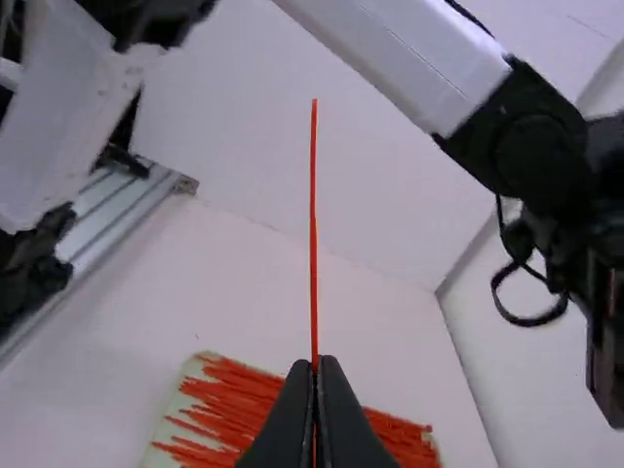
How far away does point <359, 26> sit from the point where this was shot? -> The depth is 199 mm.
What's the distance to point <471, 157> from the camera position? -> Around 208 mm.
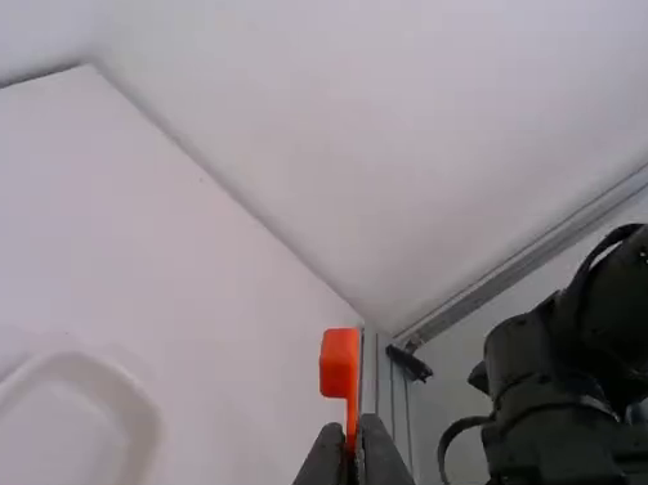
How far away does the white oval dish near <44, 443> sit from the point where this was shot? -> The depth is 428 mm.
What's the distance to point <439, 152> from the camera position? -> Around 894 mm.
